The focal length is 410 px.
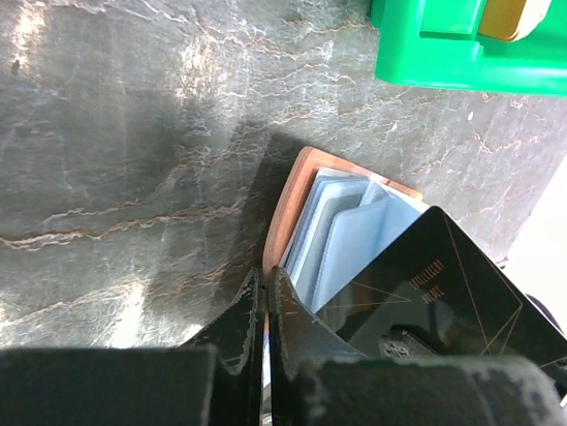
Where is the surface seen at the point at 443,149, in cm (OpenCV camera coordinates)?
(10.6, -4.2, 27.1)

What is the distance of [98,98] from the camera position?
9.9 centimetres

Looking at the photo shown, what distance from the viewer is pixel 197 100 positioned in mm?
120

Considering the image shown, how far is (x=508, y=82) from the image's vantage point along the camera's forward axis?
127 millimetres

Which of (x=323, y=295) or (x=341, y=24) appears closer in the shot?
(x=341, y=24)

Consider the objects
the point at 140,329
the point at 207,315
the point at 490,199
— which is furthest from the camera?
the point at 490,199

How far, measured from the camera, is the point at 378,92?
0.185 m

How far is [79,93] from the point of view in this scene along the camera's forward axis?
9.5 centimetres

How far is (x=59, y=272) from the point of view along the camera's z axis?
112 millimetres

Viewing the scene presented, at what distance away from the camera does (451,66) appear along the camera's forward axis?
0.126 m

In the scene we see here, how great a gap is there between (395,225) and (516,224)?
0.511 meters

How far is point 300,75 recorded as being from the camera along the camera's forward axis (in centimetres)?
14.5

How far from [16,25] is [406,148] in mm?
194

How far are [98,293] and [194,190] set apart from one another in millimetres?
44

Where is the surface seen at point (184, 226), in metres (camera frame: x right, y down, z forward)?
(-0.034, 0.005, 0.138)

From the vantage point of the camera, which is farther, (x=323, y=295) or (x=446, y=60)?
(x=323, y=295)

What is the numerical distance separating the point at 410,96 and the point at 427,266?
10.7 centimetres

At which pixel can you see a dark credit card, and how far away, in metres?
(433, 290), 0.134 metres
